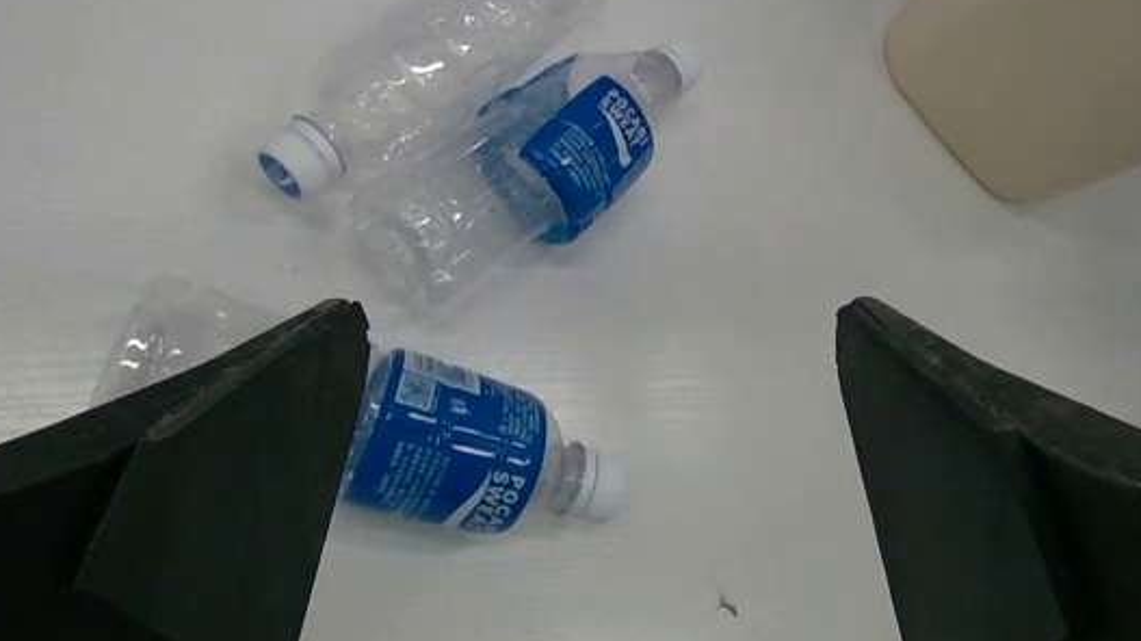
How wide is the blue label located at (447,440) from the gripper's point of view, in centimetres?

About 6.8 cm across.

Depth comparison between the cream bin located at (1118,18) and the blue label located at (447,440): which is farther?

The cream bin is more distant.

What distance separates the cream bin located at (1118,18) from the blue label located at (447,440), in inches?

Estimated: 16.9 in.

